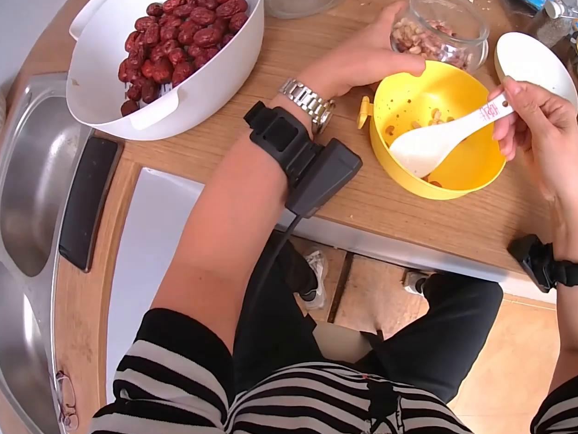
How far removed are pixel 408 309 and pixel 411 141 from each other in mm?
868

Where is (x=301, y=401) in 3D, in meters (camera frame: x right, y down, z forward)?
(0.004, 0.152, 0.201)

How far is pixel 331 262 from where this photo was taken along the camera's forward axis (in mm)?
978

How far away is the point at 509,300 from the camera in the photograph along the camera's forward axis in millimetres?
943

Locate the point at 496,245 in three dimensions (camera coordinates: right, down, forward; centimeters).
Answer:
(20.7, 3.0, 23.1)

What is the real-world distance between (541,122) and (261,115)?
0.216 metres

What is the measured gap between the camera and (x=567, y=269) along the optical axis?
0.159m

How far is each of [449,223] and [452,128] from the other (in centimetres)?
9.4

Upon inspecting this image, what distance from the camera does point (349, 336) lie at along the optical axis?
55.5cm

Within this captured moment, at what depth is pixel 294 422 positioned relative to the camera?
0.173 metres

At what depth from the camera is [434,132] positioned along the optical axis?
208mm

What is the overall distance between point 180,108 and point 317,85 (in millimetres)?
113

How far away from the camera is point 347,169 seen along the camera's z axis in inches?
8.80

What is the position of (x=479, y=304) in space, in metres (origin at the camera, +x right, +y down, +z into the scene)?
(0.362, 0.177, 0.445)

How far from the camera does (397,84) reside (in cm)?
25.0

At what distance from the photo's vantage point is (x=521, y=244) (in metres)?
0.210
